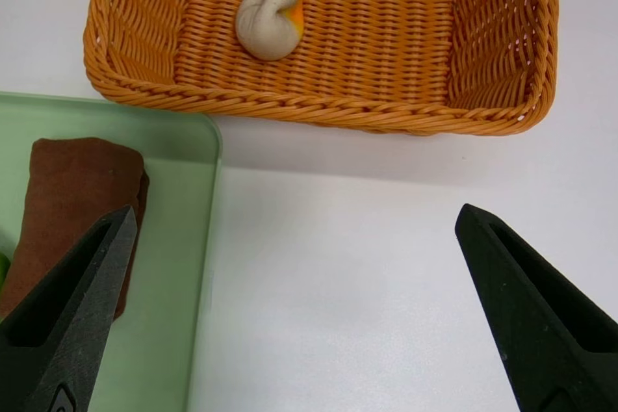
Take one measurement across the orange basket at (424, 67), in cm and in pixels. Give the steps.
Actual size ≈ 29.2 cm
Edges: (86, 67), (555, 67)
Size in pixels = 555 - 86 = 469 px
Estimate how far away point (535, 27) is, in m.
0.263
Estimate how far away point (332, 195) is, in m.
0.339
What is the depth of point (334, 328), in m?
0.320
